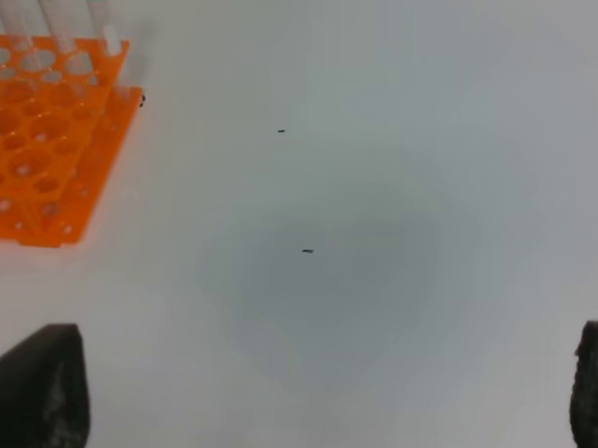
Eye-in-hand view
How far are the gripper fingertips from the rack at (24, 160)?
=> 39.6 centimetres
